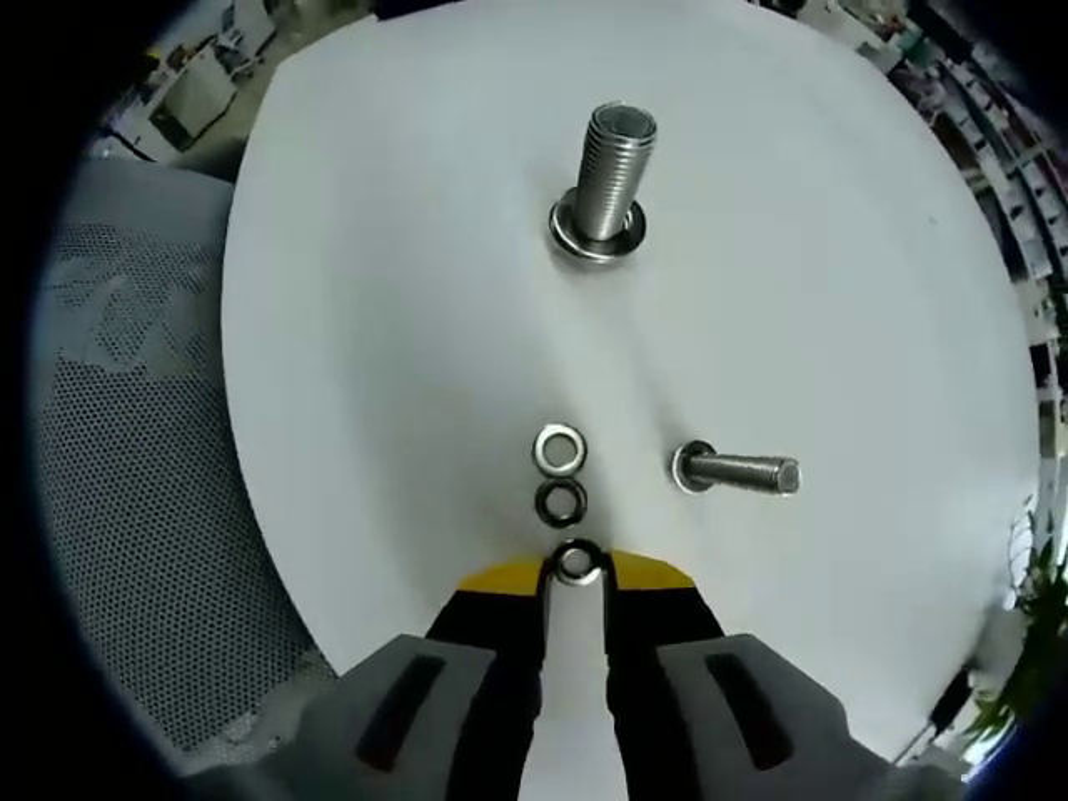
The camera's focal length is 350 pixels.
Give me the depth of the small washer at <558, 429>.
Options: 12.8 centimetres | 3.3 centimetres | 6.5 centimetres
=> 12.8 centimetres
What's the small washer at <558, 429>'s width?
Options: 0.9 centimetres | 1.9 centimetres
=> 1.9 centimetres
